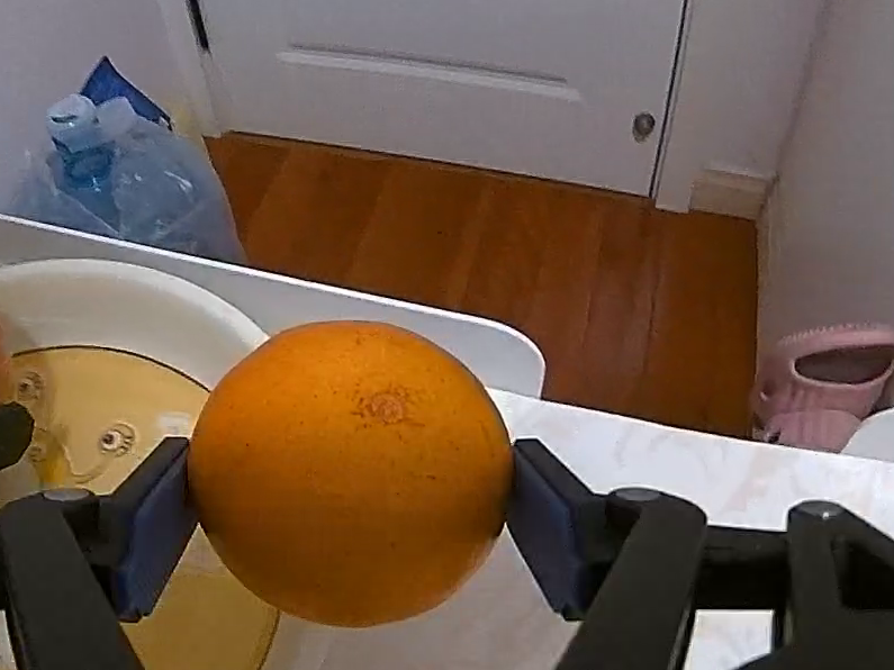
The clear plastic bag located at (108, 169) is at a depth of 87.6cm.
